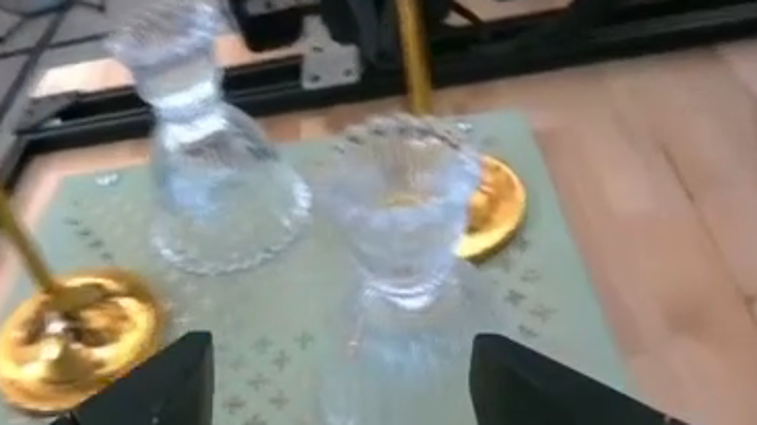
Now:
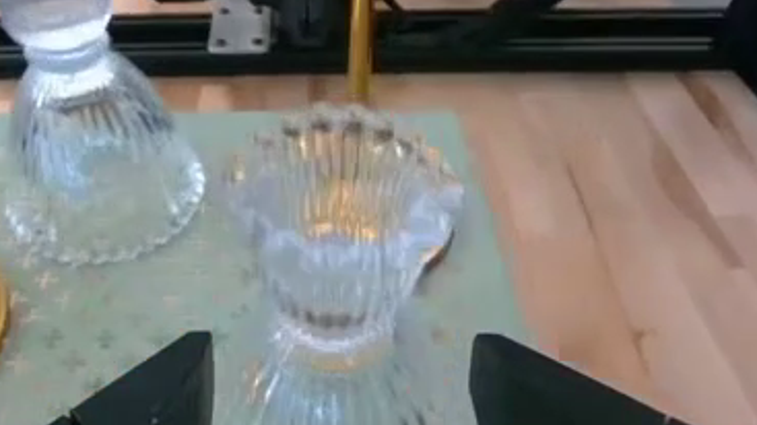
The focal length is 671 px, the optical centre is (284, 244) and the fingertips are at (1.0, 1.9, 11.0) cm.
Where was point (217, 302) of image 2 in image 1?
[328, 291]
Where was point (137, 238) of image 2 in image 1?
[259, 248]
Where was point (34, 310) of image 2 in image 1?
[184, 312]
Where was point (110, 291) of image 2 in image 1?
[242, 292]
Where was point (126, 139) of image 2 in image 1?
[241, 169]
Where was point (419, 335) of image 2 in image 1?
[495, 295]
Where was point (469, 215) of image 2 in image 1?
[536, 196]
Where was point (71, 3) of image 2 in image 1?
[188, 69]
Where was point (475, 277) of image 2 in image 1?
[546, 252]
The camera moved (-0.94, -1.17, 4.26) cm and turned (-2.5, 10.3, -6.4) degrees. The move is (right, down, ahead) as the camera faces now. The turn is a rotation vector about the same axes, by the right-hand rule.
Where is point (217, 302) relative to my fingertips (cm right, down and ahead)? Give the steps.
Match in image 1: (328, 291)
Lens distortion: small
With the camera's turn undone = (328, 291) rotated by (2.5, -10.3, 6.4) degrees = (203, 260)
Disparity in y = 260 − 302 = -42 px
Pixels from centre = 260 − 244 = 16 px
Depth = (focal length × move down − pixels from centre × move ahead) ÷ disparity = (671 × (-1.17) − 16 × 4.26) ÷ (-42) = (-785.07 − 68.16) ÷ (-42) = -853.23 ÷ (-42) = 20.3 cm
Right of the camera = (x − centre x) × depth ÷ focal length = (217 − 284) × 20.3 ÷ 671 = -2.0 cm
Down from the camera = (y − centre y) × depth ÷ focal length = (302 − 244) × 20.3 ÷ 671 = 1.8 cm
Offset = (right, down, depth) − fingertips = (-2.0, 1.8, 20.3) − (1.0, 1.9, 11.0) = (-3.0, -0.1, 9.3) cm
Between the fingers? no
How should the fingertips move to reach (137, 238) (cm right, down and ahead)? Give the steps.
Match in image 1: (259, 248)
Lens distortion: small
With the camera's turn undone = (259, 248) rotated by (2.5, -10.3, 6.4) degrees = (138, 209)
Disparity in y = 209 − 238 = -29 px
Pixels from centre = 209 − 244 = -35 px
Depth = (focal length × move down − pixels from centre × move ahead) ÷ disparity = (671 × (-1.17) − (-35) × 4.26) ÷ (-29) = (-785.07 − (-149.1)) ÷ (-29) = -635.97 ÷ (-29) = 21.9 cm
Right of the camera = (x − centre x) × depth ÷ focal length = (137 − 284) × 21.9 ÷ 671 = -4.8 cm
Down from the camera = (y − centre y) × depth ÷ focal length = (238 − 244) × 21.9 ÷ 671 = -0.2 cm
Offset = (right, down, depth) − fingertips = (-4.8, -0.2, 21.9) − (1.0, 1.9, 11.0) = (-5.8, -2.1, 10.9) cm
Between the fingers? no
